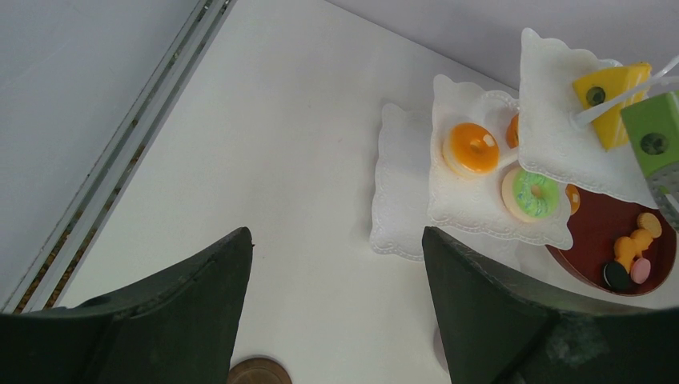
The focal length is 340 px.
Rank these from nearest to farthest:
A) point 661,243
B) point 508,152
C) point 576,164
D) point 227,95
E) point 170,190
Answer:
1. point 576,164
2. point 508,152
3. point 170,190
4. point 227,95
5. point 661,243

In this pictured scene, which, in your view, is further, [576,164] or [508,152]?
[508,152]

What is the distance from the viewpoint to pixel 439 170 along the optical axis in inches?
15.67

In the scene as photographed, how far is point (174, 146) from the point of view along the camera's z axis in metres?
0.470

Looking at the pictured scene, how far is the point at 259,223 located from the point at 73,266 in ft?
0.738

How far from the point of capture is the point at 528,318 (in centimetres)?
6.6

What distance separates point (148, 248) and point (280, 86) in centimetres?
29.9

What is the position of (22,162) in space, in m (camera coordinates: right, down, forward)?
(-0.340, -0.033, 0.363)

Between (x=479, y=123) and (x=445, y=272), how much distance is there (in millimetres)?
358

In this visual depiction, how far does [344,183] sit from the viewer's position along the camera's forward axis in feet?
1.692

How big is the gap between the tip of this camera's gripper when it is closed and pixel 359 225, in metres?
0.356

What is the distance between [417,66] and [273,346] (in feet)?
1.687

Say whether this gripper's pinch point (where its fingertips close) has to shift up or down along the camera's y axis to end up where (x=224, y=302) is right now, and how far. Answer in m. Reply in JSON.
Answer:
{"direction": "down", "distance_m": 0.018}

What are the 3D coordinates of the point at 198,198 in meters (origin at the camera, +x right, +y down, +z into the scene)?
(-0.190, 0.007, 0.457)

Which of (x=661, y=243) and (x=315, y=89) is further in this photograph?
(x=661, y=243)

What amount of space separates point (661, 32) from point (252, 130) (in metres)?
0.613

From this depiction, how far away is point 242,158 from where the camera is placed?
48.8cm

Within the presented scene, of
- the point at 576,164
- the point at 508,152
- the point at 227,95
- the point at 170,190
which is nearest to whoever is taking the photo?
the point at 576,164

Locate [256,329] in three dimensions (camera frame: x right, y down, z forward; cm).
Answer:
(-10.6, 17.0, 42.8)

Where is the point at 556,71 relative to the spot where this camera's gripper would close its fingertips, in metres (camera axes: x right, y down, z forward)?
(0.204, -0.133, 0.172)

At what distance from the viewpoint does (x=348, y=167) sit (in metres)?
0.525

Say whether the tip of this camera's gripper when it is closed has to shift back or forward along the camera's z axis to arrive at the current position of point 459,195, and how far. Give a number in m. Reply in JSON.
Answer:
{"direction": "forward", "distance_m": 0.253}

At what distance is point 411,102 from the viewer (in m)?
0.591

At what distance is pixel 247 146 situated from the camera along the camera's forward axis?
49.5 centimetres

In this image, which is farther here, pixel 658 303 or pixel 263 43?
pixel 658 303

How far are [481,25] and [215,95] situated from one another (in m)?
0.444

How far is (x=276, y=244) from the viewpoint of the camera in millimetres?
465
